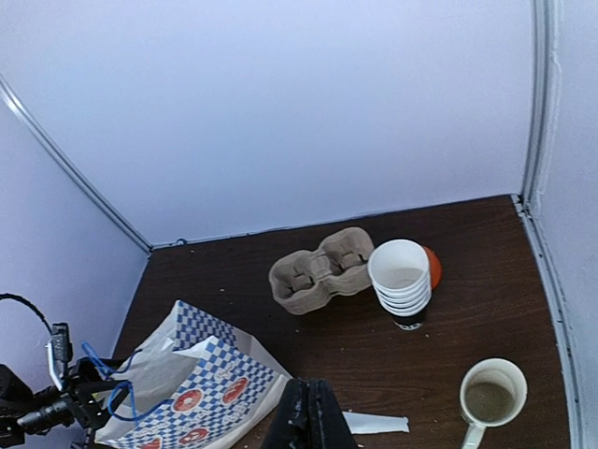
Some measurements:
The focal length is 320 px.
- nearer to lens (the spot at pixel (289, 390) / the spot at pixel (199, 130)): the spot at pixel (289, 390)
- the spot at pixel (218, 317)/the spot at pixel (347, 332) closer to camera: the spot at pixel (347, 332)
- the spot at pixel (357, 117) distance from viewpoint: 592 mm
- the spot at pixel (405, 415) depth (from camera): 454 mm
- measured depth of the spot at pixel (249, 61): 531 mm
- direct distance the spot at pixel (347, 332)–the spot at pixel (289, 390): 557 mm
